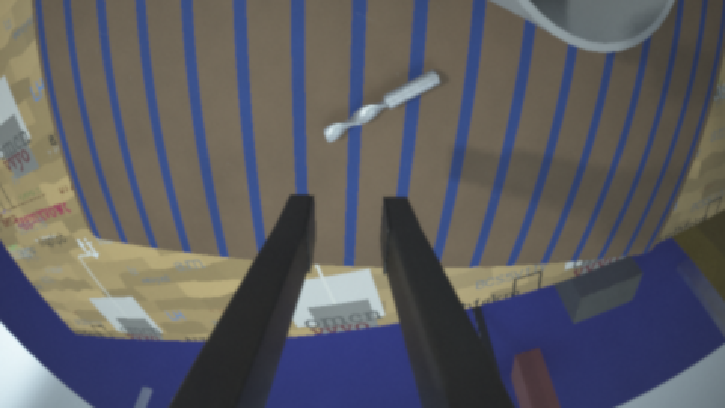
Input: From the wrist camera view, is the drill bit on the gripper's left side? (Y/N)
Output: N
Input: In the left-right direction, how far is the spot at (290, 23) from the fingers, in centimetres? Reply in plain English.
Output: Relative to the jaws, the side-to-side position of the spot at (290, 23) is 3.4 centimeters to the left.
Input: Ignoring left-right and up-down, how far ahead of the fingers along the tool axis is the drill bit, in centimetres? Reply in plain English.
Output: Ignoring sideways offset, the drill bit is ahead of the fingertips along the tool axis by 7.9 centimeters.
Input: Do you need to move left to be aligned with the spot at (238, 92)? (Y/N)
Output: Y
Input: How far is the spot at (12, 50) from me, looking through this camera, in centimetres? Reply in plain English.
Output: The camera sees the spot at (12, 50) at a depth of 18.8 centimeters.
Input: Does reaching the spot at (12, 50) mean moving the hand left or right? Reply in plain English.
Output: The spot at (12, 50) lies to the gripper's left.
